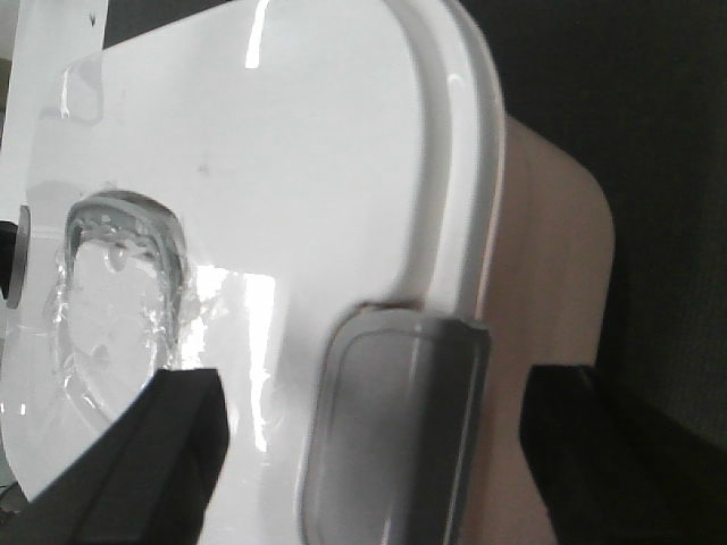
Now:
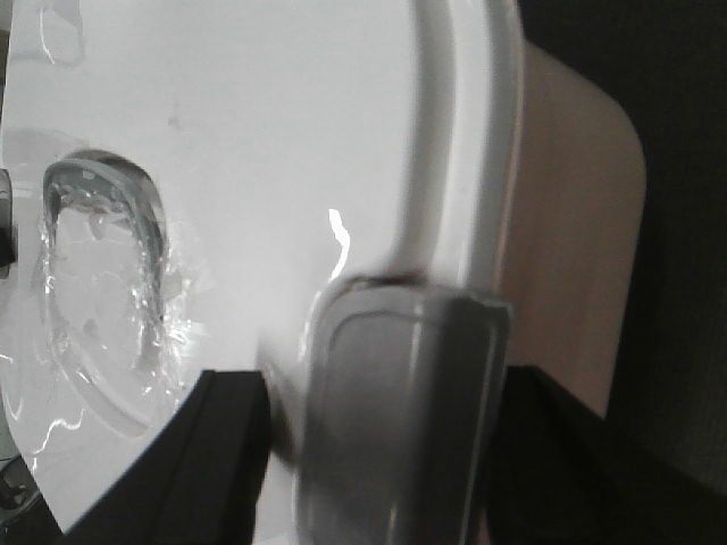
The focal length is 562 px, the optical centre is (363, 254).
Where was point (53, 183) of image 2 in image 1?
[77, 219]
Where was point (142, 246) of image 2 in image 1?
[164, 276]
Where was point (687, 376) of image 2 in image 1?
[654, 398]
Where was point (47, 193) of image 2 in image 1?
[69, 228]
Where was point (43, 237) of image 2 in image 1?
[61, 269]
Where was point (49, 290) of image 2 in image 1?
[60, 318]
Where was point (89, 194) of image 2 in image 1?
[114, 229]
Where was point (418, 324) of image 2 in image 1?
[418, 339]
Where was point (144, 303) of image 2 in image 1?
[162, 328]
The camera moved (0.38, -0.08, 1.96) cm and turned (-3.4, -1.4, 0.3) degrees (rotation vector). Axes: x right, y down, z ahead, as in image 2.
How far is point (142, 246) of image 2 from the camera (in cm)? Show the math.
In image 1: (164, 276)
Lens distortion: small
Corrected for the turn = (164, 276) rotated by (3.4, 1.4, -0.3) degrees = (179, 244)
Shift in x = 179 - 142 = 37 px
Pixels from centre = 179 - 363 = -184 px
Depth = (focal length × move right - pixels from centre × move ahead) / shift = (562 × 0.38 - (-184) × 1.96) / 37 = (213.56 - (-360.64)) / 37 = 574.2 / 37 = 15.5 cm
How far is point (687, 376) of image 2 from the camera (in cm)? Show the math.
In image 1: (654, 398)
Lens distortion: small
Corrected for the turn = (654, 398) rotated by (3.4, 1.4, -0.3) degrees = (668, 363)
Shift in x = 668 - 687 = -19 px
Pixels from centre = 668 - 363 = 305 px
Depth = (focal length × move right - pixels from centre × move ahead) / shift = (562 × 0.38 - 305 × 1.96) / (-19) = (213.56 - 597.8) / (-19) = -384.24 / (-19) = 20.2 cm
